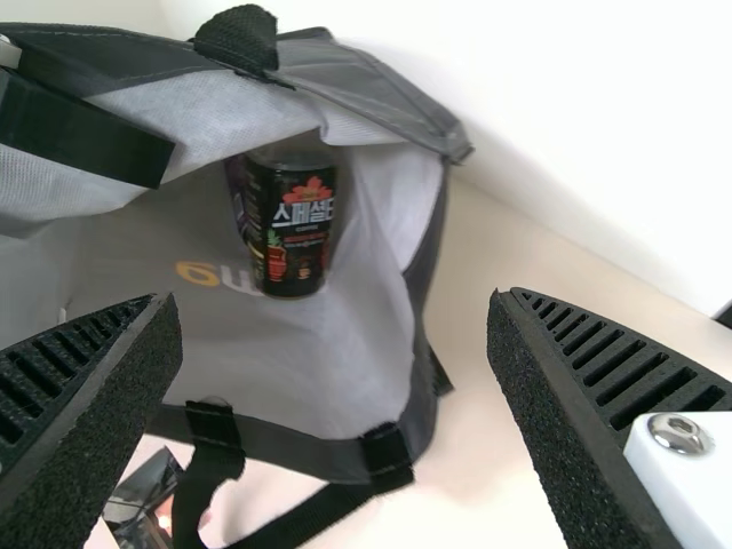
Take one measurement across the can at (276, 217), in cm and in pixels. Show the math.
Actual span ≈ 6.9 cm
Edge pixels: (246, 217), (332, 217)
Span in pixels = 332 - 246 = 86 px
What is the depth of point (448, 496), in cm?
31.2
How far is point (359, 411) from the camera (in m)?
0.337
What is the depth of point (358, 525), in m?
0.307
